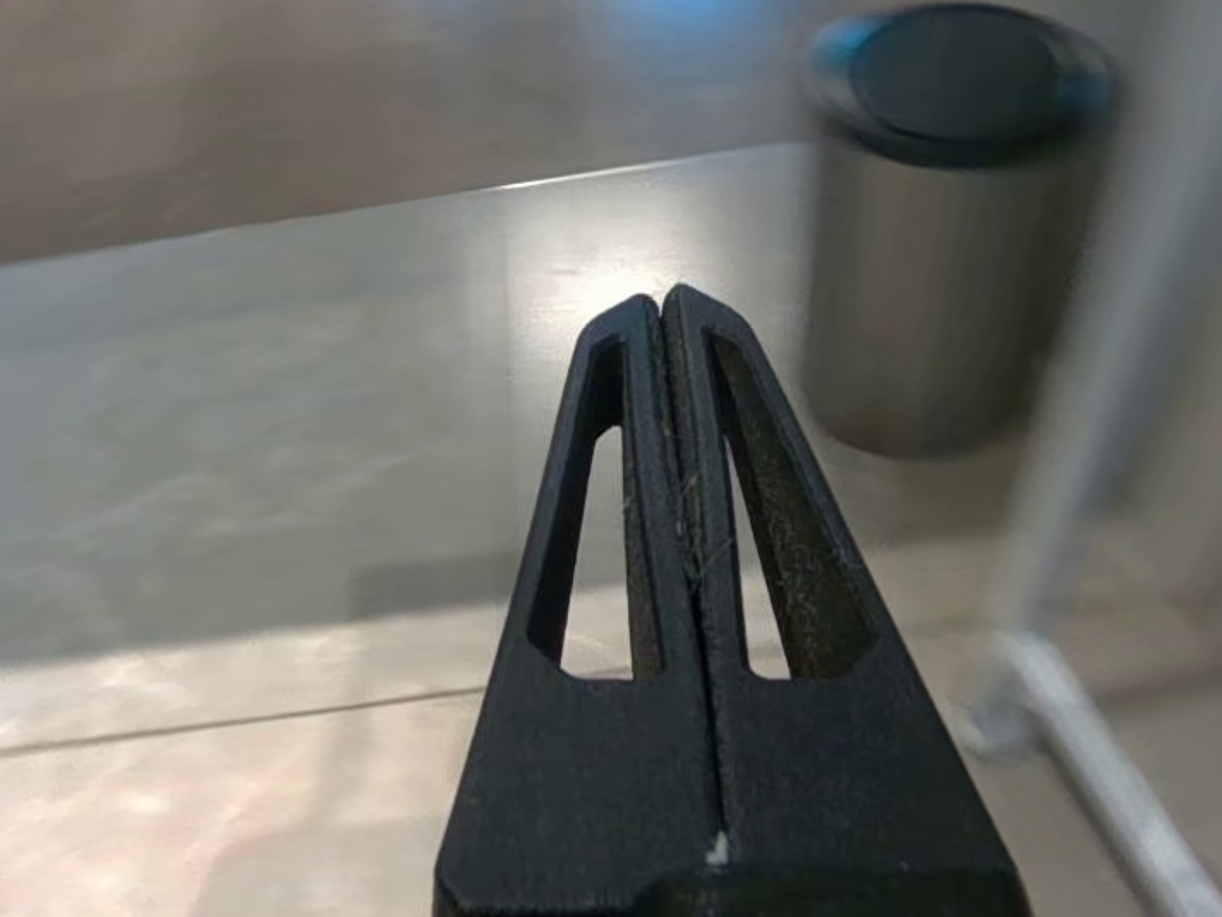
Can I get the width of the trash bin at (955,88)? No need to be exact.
about 19 centimetres
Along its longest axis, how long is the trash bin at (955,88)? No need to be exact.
about 35 centimetres
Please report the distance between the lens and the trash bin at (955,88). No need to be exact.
about 78 centimetres
